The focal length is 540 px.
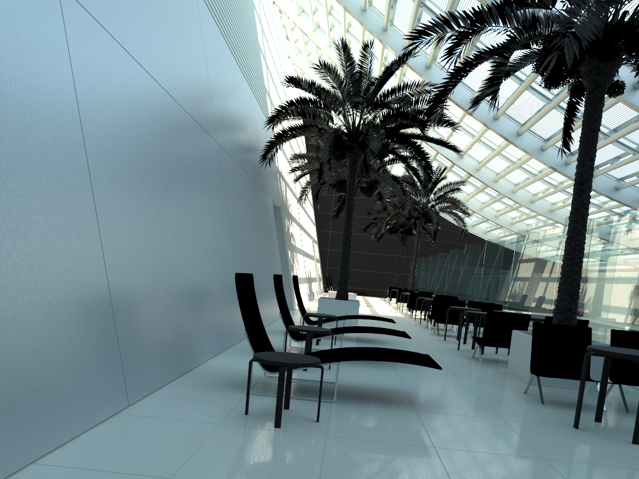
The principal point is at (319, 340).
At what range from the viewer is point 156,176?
5795 millimetres

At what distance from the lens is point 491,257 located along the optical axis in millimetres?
15465

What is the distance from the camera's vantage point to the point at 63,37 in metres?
4.07

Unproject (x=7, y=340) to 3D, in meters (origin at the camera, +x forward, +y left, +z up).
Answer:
(3.00, 1.72, 0.00)

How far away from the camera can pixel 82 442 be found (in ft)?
11.5

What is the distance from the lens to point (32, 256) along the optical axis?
3324 millimetres

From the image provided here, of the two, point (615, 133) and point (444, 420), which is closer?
point (444, 420)

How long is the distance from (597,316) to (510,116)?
38.9 ft

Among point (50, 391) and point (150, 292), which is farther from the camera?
point (150, 292)

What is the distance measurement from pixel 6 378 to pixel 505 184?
24881mm

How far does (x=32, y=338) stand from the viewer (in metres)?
3.22

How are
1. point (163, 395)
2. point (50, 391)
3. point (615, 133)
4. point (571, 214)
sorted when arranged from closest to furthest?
point (50, 391) < point (163, 395) < point (571, 214) < point (615, 133)

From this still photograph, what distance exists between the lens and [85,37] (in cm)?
446

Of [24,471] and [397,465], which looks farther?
[397,465]

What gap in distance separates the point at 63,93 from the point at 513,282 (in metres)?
10.9

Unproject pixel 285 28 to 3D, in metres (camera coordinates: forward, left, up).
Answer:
(29.06, 1.82, 16.69)

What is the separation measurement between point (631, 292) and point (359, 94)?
764 centimetres

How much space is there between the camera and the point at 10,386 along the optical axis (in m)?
2.97

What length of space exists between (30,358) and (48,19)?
8.27ft

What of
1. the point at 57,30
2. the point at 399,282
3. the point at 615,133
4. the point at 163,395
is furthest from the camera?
the point at 399,282

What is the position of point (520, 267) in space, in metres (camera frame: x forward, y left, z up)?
(12.69, -4.68, 1.70)

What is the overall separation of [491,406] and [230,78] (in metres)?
8.75

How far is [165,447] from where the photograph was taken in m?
3.55
